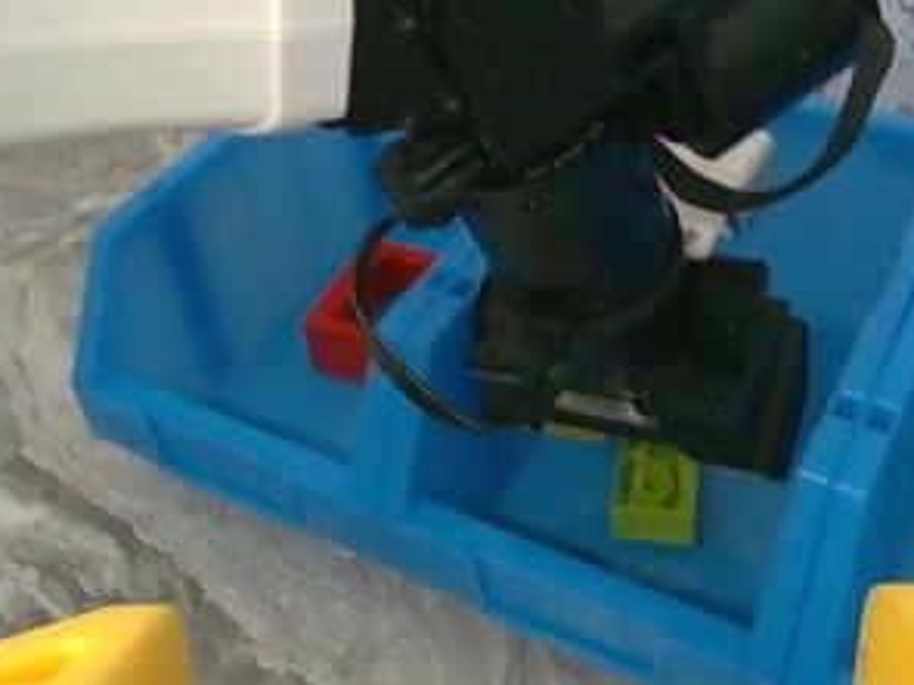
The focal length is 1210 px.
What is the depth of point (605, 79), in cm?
29.1
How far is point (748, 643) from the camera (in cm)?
37.7
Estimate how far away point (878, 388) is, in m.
0.385
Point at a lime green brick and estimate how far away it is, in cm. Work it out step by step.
Position in the image: (652, 509)
Opposite edges: (615, 490), (696, 495)
Span in pixels = √((696 - 615)² + (495 - 490)²) = 81 px
Real span ≈ 3.2 cm
Distance from the camera = focal length · real span / span in pixels = 1210 · 3.2 / 81 = 47.8 cm
